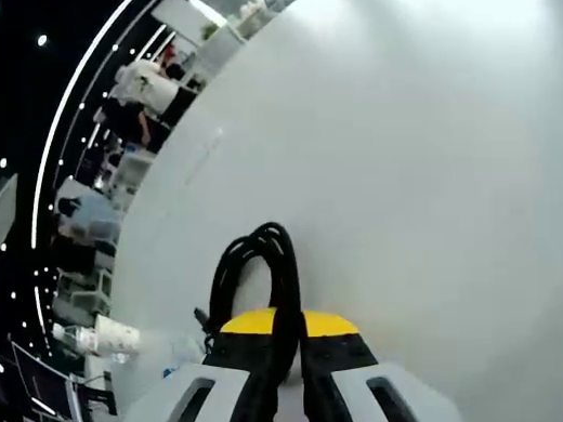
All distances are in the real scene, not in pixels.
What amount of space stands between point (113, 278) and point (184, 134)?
62.7 centimetres

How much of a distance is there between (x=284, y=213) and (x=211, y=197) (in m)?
0.14

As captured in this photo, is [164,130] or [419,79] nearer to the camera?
[419,79]

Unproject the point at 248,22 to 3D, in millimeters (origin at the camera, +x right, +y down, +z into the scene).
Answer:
(-432, -2350, 2123)

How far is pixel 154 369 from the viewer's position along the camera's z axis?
0.23 meters

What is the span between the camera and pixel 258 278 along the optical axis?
0.548ft

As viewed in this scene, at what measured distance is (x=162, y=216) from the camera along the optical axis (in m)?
0.41

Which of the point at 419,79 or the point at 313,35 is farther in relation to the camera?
the point at 313,35

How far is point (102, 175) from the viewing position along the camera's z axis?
100.77 inches

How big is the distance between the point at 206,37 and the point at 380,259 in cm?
359.0

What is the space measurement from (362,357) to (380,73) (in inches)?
8.34

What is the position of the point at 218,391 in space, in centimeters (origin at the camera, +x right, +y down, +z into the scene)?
(-1.8, 5.1, 4.8)

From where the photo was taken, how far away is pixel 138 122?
195.1 centimetres

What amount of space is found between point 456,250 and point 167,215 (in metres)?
0.42

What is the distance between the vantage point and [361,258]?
12.0 cm

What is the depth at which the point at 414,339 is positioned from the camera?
0.08 m

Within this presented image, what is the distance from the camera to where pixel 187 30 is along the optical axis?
3.57m

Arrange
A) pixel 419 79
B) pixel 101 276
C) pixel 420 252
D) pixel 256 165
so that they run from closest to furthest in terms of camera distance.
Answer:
pixel 420 252
pixel 419 79
pixel 256 165
pixel 101 276

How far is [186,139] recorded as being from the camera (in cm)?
55.3

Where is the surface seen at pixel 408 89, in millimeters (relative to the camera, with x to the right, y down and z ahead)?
(97, -94, 138)

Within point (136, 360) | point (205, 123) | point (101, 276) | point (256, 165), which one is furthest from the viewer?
point (101, 276)

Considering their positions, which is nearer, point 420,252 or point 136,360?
point 420,252

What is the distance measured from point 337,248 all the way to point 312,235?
0.073 ft
